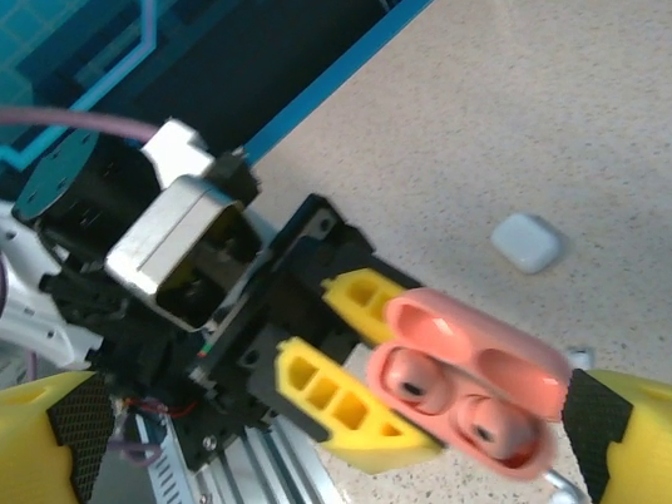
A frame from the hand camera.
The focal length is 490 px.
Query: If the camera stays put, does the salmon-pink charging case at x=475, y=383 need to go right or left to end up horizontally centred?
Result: left
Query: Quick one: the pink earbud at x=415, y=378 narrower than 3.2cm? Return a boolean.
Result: True
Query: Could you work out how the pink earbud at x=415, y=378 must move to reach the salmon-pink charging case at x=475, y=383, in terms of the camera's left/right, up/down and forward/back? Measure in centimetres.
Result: right by 1.8, down by 0.0 and back by 0.4
